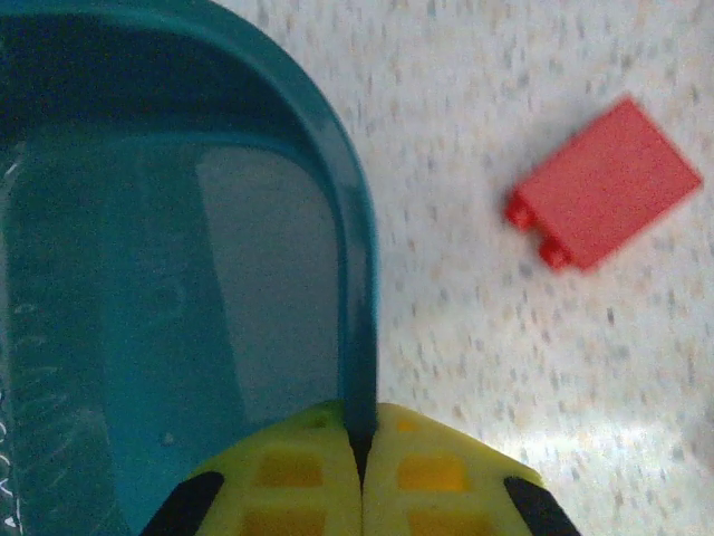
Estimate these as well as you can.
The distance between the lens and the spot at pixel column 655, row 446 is 14 cm.
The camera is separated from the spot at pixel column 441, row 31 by 13 cm.
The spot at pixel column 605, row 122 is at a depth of 11 cm.
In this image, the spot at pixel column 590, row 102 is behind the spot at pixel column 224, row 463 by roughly 6 cm.
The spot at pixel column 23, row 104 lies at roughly 12 cm from the camera.
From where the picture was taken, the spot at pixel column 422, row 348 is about 14 cm away.
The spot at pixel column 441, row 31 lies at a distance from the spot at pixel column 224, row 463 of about 13 cm.
